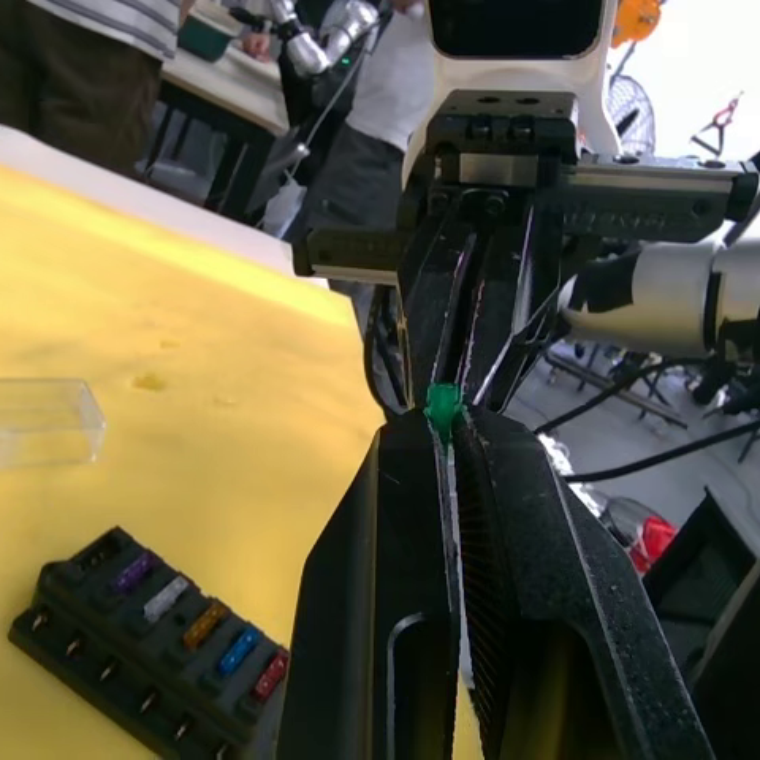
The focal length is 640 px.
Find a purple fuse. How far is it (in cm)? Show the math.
Pixel: (141, 566)
Edge pixels: (115, 592), (152, 555)
Size in pixels = √((152 - 115)² + (592 - 555)²) = 52 px
Physical size ≈ 1.8 cm
Depth = focal length · physical size / size in pixels = 640 · 1.8 / 52 = 22.2 cm
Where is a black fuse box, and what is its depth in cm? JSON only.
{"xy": [149, 648], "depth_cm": 20.2}
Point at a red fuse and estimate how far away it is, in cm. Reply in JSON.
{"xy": [265, 681], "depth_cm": 20.7}
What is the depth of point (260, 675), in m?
0.212
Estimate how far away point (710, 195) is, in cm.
15.9
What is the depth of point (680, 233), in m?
0.165
